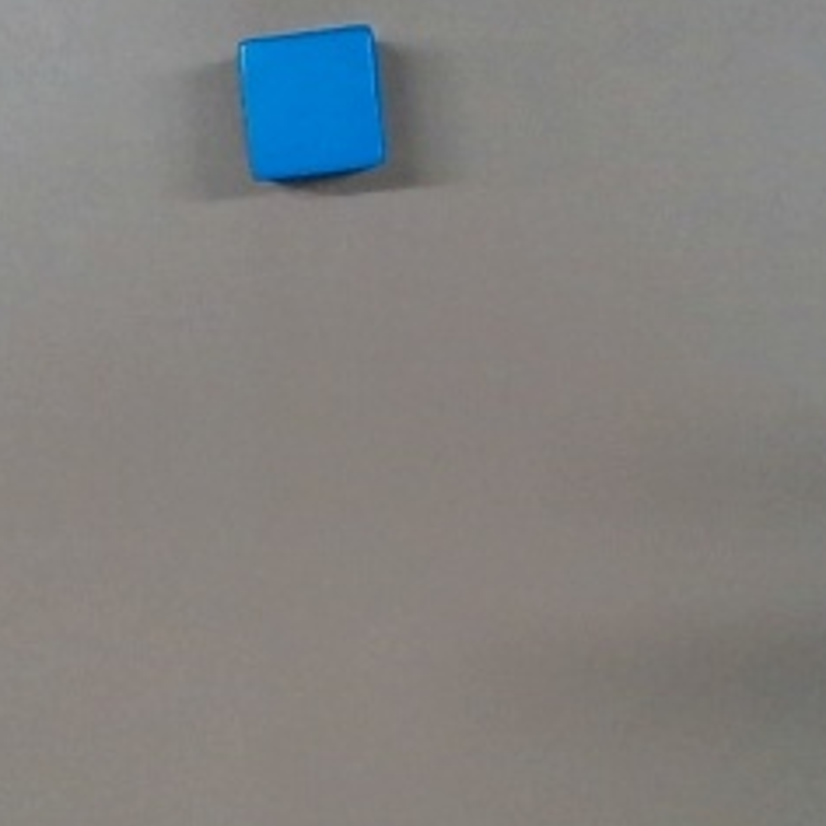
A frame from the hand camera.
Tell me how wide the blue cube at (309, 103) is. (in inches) 2.0 inches
